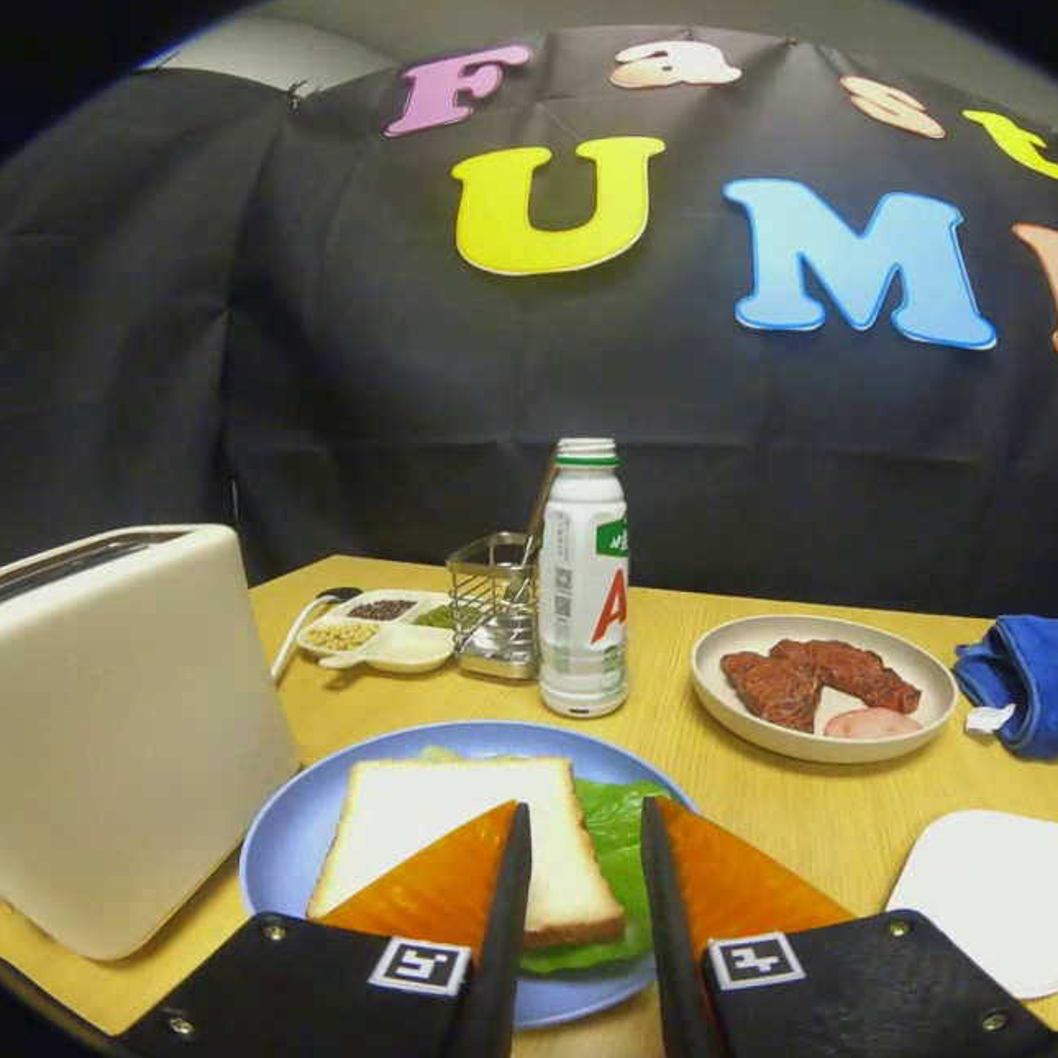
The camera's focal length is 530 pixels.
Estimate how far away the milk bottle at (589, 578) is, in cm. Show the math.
True size ≈ 5.8 cm
Opposite edges: (538, 578), (629, 578)
Size in the image = 629 − 538 = 91 px
Distance = focal length × true size / size in the image = 530 × 5.8 / 91 = 33.8 cm
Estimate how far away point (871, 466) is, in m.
0.58
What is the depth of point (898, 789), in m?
0.26
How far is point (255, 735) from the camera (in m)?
0.22
